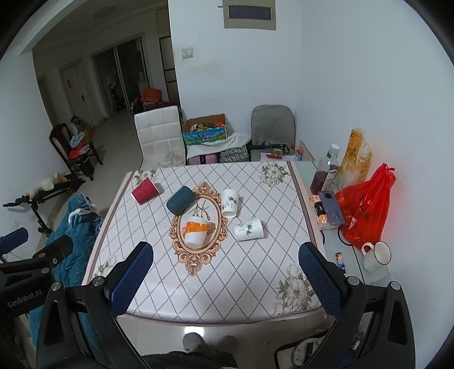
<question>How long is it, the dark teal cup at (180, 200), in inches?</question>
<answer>4.7</answer>
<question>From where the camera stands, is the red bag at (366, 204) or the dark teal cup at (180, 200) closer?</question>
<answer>red bag</answer>
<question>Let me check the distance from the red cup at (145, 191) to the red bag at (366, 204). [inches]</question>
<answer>34.5</answer>
